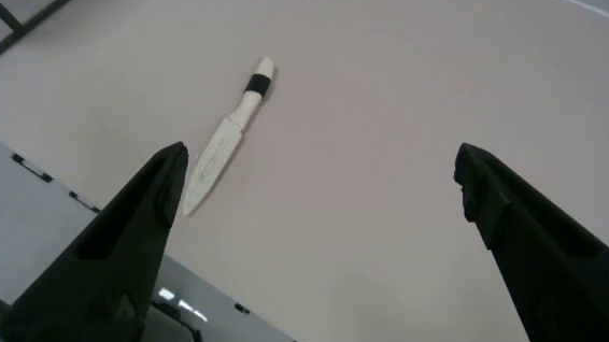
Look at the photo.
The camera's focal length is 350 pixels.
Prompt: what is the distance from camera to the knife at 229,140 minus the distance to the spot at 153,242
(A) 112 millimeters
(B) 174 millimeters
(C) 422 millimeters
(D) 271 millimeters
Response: (D)

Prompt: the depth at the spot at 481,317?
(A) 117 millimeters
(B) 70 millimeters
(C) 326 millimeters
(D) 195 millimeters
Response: (C)

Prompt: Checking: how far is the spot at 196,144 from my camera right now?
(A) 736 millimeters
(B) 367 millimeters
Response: (B)

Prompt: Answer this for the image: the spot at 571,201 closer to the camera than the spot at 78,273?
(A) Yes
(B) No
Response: (B)

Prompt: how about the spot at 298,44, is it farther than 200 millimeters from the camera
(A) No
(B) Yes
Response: (B)

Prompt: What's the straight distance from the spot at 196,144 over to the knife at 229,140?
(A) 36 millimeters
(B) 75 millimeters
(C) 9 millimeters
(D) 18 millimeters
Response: (A)

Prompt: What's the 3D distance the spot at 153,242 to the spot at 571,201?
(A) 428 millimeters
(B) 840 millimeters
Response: (A)

